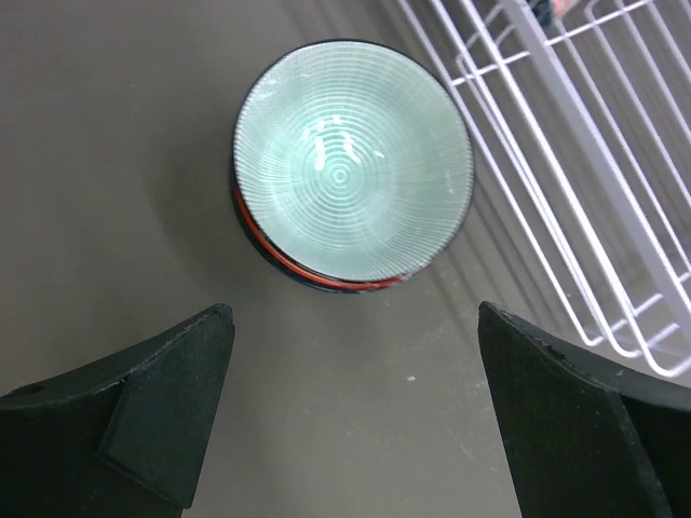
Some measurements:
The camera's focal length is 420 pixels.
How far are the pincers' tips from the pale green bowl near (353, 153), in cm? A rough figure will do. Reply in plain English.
The separation between the fingertips and the pale green bowl measures 10 cm.

